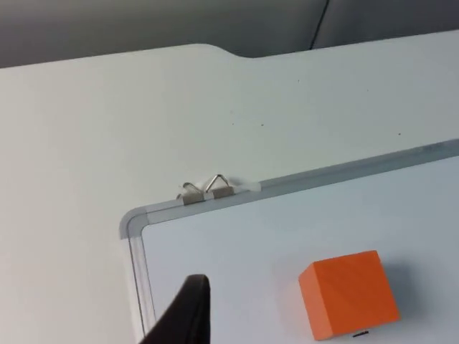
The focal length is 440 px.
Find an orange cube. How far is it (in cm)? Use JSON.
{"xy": [348, 294], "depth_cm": 30.1}
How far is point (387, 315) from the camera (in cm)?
29.6
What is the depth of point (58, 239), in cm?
36.5
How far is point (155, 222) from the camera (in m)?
0.374
